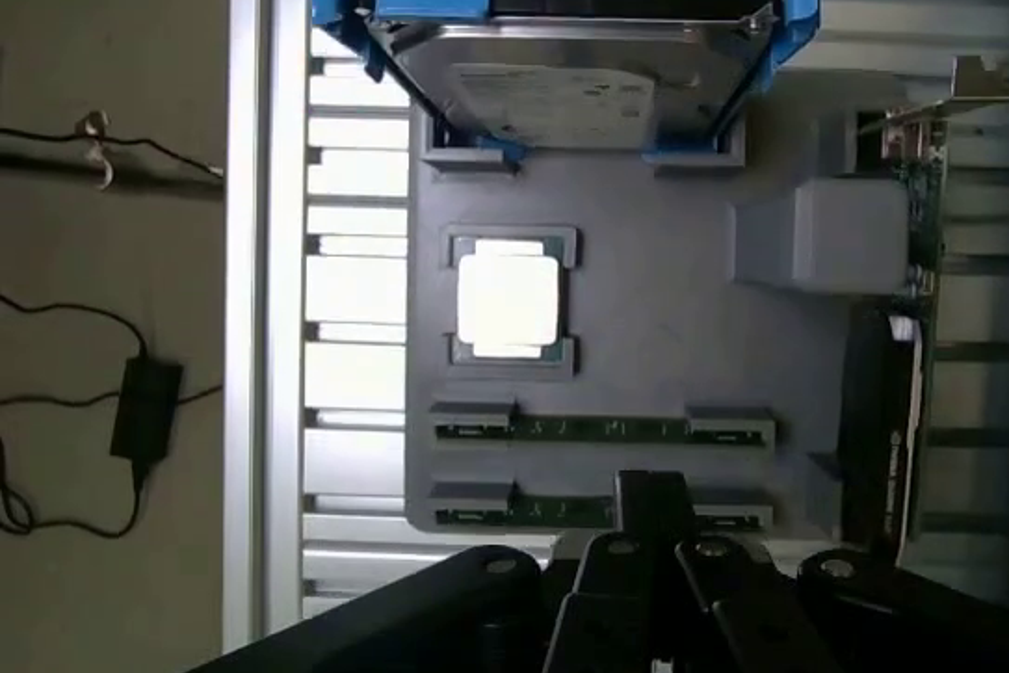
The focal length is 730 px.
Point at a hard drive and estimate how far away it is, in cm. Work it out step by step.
Location: (554, 49)
Edges: (333, 35), (788, 58)
Size in pixels = sqrt((788 - 333)**2 + (58 - 35)**2) = 456 px
Actual size ~ 11.4 cm
Distance from the camera = focal length * actual size / size in pixels = 730 * 11.4 / 456 = 18.2 cm
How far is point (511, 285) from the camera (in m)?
0.31
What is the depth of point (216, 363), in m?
1.19
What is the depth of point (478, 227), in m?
0.31
